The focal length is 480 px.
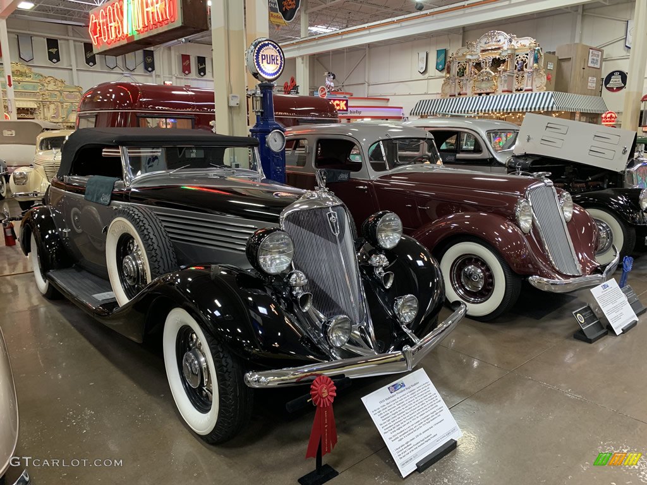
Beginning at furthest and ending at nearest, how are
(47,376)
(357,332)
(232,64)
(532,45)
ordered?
(532,45) > (232,64) > (47,376) > (357,332)

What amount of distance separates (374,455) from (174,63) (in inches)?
1013

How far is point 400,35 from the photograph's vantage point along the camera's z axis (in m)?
15.4

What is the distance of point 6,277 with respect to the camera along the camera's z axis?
5.12 meters

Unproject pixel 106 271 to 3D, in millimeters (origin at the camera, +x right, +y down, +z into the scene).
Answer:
(-1733, 235, 3805)

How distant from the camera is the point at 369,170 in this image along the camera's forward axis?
16.3 ft

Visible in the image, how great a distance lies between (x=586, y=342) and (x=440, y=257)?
4.28 feet

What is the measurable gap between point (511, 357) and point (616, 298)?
3.90 ft

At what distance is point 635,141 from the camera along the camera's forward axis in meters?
5.98

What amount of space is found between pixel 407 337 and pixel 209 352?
105 centimetres

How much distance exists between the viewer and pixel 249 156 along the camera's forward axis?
4.10 metres

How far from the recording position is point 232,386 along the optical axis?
7.13 ft

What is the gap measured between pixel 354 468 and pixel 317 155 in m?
3.95

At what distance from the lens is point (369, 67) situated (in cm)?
2502

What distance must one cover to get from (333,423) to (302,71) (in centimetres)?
1782

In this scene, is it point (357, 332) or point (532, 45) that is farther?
point (532, 45)

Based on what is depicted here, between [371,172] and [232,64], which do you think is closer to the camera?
[371,172]

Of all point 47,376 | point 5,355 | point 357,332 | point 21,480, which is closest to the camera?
point 21,480

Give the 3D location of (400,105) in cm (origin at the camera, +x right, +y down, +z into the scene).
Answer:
(377, -676, 2342)

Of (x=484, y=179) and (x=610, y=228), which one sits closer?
(x=484, y=179)

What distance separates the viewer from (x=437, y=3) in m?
18.7

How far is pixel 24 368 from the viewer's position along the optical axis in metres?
3.13

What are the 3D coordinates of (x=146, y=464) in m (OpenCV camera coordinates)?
(-0.83, 1.04, 2.23)
